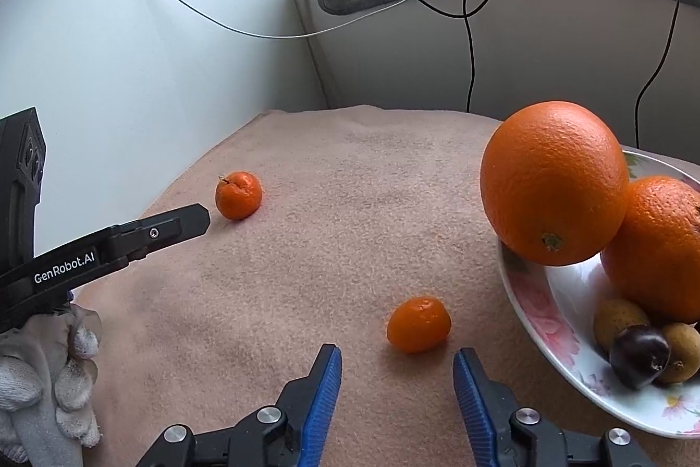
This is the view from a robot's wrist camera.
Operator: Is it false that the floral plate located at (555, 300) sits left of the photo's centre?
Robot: yes
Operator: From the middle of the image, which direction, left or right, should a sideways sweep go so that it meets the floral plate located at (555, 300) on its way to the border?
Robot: right
